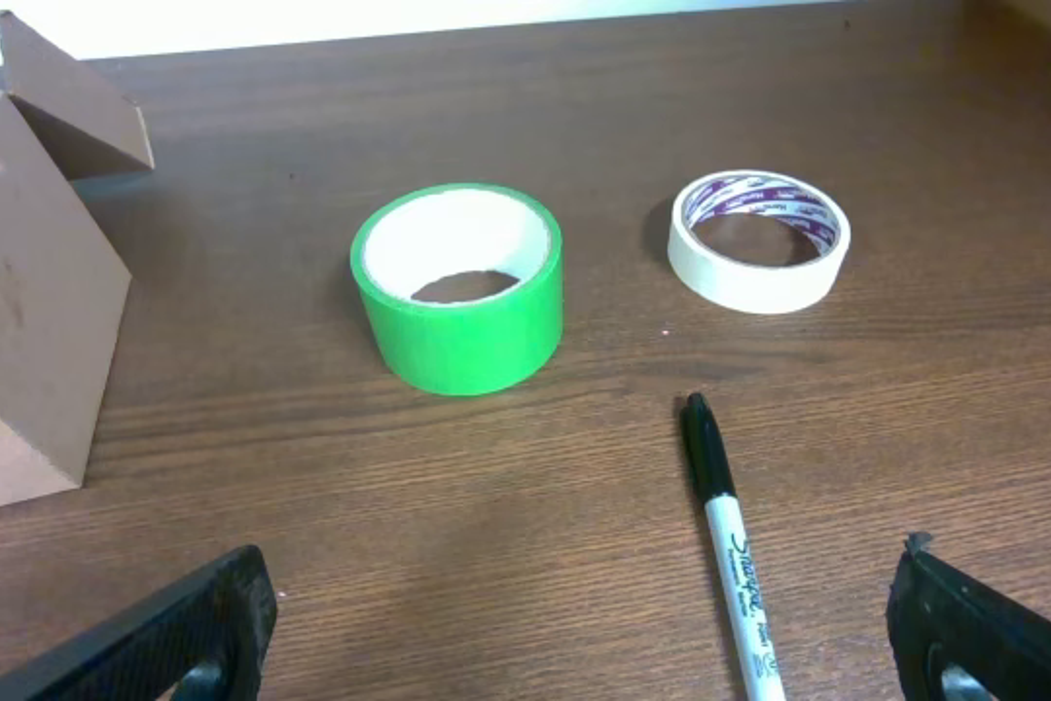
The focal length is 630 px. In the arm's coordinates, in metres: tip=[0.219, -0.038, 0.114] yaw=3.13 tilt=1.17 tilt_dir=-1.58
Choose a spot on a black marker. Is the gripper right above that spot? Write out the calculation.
Black marker: pixel (728, 536)
Going straight down, the gripper lands: below the image
Error right in the image ≈ 0.052 m
Error up in the image ≈ 0.064 m
Image right, in the arm's axes = (cos(yaw), sin(yaw)) = (cos(3.13), sin(3.13)) = (-1.000, 0.012)
Image up, in the arm's axes = (-sin(yaw), cos(yaw)) = (-0.012, -1.000)
Move = error right * image right + error up * image up = 0.052 * (-1.000, 0.012) + 0.064 * (-0.012, -1.000) = (-0.053, -0.063) m
Target = tip + move = (0.219, -0.038) + (-0.053, -0.063) = (0.166, -0.101) m
Distance to move = sqrt((-0.053)^2 + (-0.063)^2) = 0.082 m
Lined up (within 0.02 m)? 0.082 >= 0.02, so no
